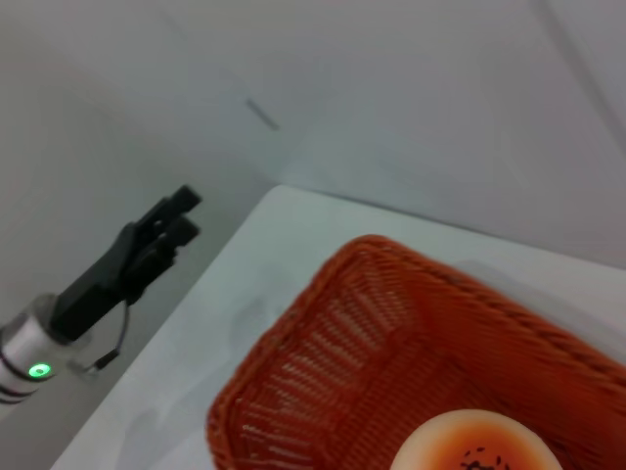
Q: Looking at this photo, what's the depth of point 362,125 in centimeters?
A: 51.5 cm
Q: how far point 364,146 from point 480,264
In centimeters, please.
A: 15.2 cm
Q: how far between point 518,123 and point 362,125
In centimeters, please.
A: 17.1 cm
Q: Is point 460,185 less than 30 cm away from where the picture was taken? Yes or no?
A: No
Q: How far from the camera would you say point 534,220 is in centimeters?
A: 47.1 cm
